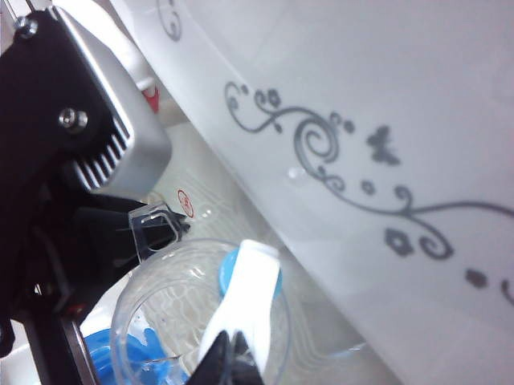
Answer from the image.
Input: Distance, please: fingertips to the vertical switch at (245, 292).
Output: 24 millimetres away.
